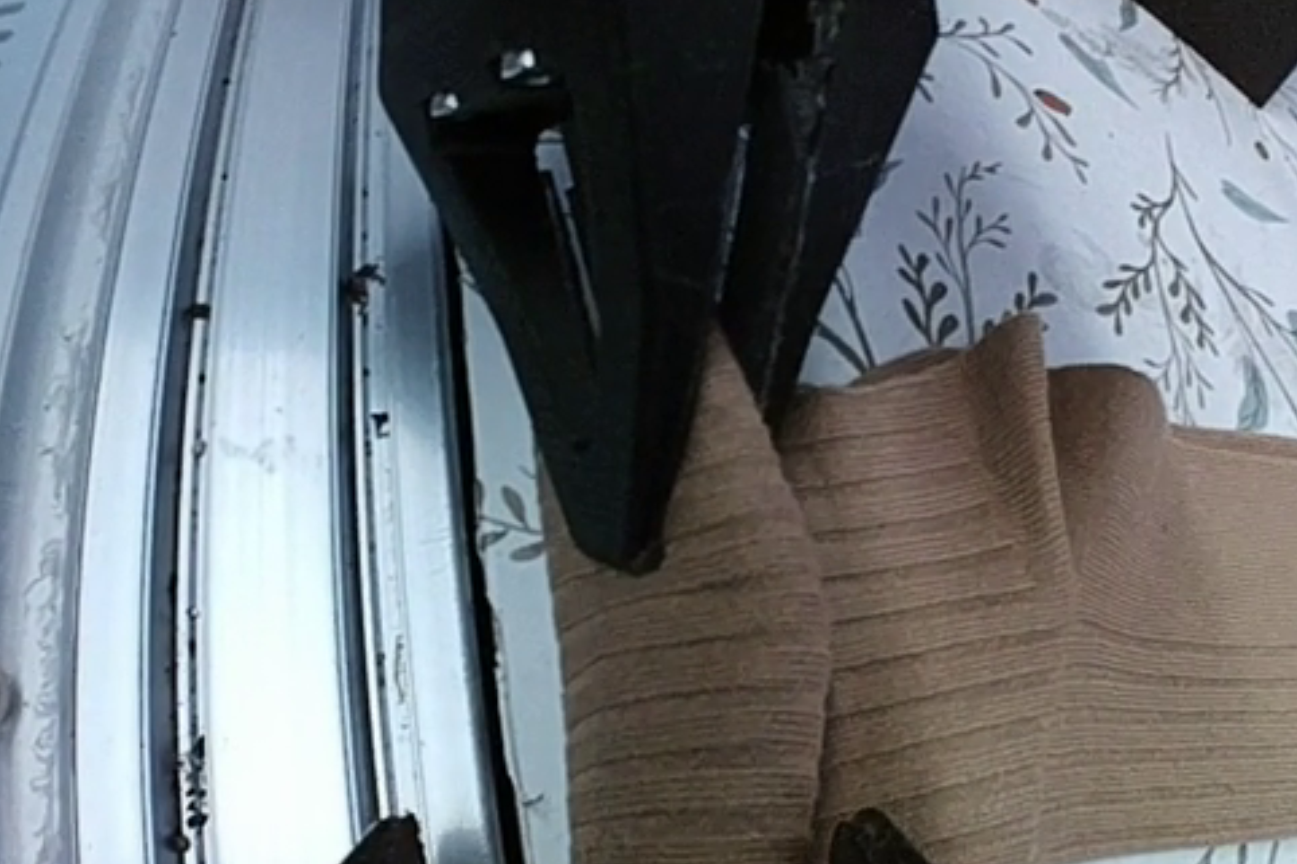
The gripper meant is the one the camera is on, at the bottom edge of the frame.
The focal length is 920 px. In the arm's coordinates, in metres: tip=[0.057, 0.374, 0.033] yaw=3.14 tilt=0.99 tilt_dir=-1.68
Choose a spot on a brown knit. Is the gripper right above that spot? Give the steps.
Brown knit: pixel (1112, 633)
Spot straight below the gripper: (622, 859)
Error right in the picture: about 0.082 m
Error up in the picture: about 0.028 m
Picture right, in the arm's axes = (cos(yaw), sin(yaw)) = (cos(3.14), sin(3.14)) = (-1.000, 0.002)
Picture up, in the arm's axes = (-sin(yaw), cos(yaw)) = (-0.002, -1.000)
Move = error right * picture right + error up * picture up = 0.082 * (-1.000, 0.002) + 0.028 * (-0.002, -1.000) = (-0.082, -0.028) m
Target = tip + move = (0.057, 0.374) + (-0.082, -0.028) = (-0.025, 0.346) m
Length of the move = sqrt((-0.082)^2 + (-0.028)^2) = 0.087 m
Lined up (within 0.02 m)? 0.087 >= 0.02, so no
